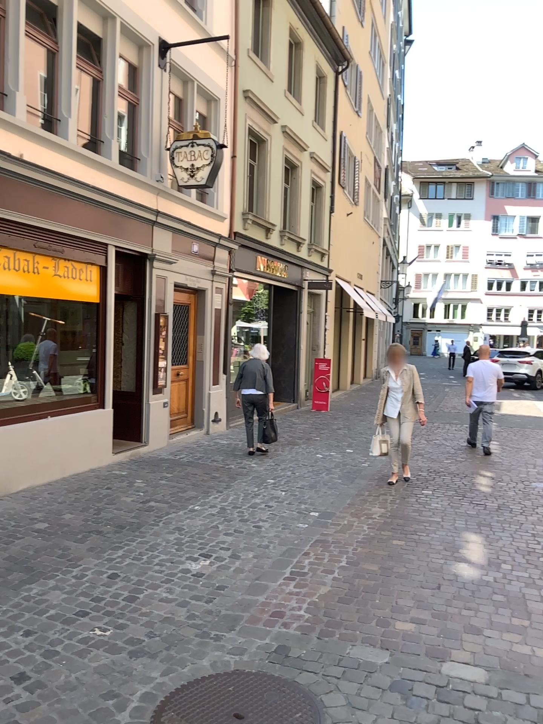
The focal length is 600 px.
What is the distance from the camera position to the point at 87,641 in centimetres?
310

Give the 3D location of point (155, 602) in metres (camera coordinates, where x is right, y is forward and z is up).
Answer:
(-0.70, 3.59, -1.44)

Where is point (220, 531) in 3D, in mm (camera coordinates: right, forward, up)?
(-424, 4918, -1400)

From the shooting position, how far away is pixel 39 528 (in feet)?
15.5

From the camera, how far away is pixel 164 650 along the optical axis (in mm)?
3061

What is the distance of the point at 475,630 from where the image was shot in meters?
3.33

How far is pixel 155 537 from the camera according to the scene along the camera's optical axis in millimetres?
4699

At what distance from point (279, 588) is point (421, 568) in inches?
41.9

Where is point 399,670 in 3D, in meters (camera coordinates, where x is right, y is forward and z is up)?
(0.61, 2.92, -1.50)

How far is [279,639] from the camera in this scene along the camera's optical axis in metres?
3.21

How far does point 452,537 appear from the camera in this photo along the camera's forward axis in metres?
4.91

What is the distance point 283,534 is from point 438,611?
5.29ft

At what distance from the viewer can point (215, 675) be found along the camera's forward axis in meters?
2.86

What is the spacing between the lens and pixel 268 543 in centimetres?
470
